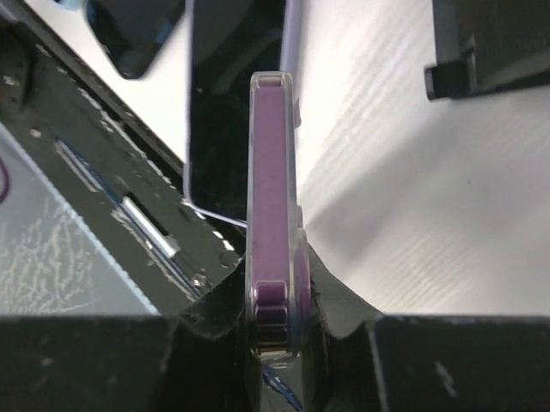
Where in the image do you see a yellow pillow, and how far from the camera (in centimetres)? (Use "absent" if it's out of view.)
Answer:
absent
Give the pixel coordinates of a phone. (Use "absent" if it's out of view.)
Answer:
(271, 172)
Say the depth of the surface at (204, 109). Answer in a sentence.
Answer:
The camera is 24.8 cm from the surface at (204, 109).
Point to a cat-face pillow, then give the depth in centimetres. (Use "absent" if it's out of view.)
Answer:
absent
